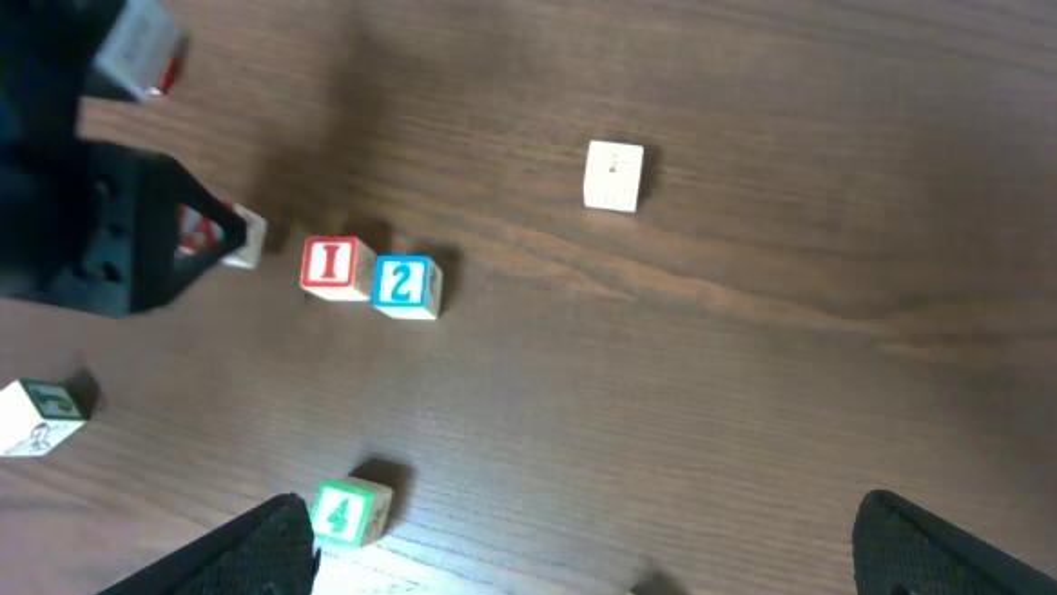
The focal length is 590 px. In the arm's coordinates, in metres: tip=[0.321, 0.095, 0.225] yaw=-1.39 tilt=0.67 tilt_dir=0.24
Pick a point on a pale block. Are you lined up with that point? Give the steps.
Pale block: pixel (42, 418)
Spot straight below the gripper: (597, 489)
Gap right in the picture: about -0.301 m
Gap up in the picture: about 0.035 m
Picture right, in the arm's axes = (cos(yaw), sin(yaw)) = (cos(-1.39), sin(-1.39)) = (0.180, -0.984)
Picture up, in the arm's axes = (-sin(yaw), cos(yaw)) = (0.984, 0.180)
Move = gap right * picture right + gap up * picture up = -0.301 * (0.180, -0.984) + 0.035 * (0.984, 0.180) = (-0.020, 0.302) m
New position = tip + move = (0.321, 0.095) + (-0.020, 0.302) = (0.301, 0.397) m
Distance to move = sqrt((-0.020)^2 + 0.302^2) = 0.303 m
Lined up (within 0.02 m)? 0.303 >= 0.02, so no
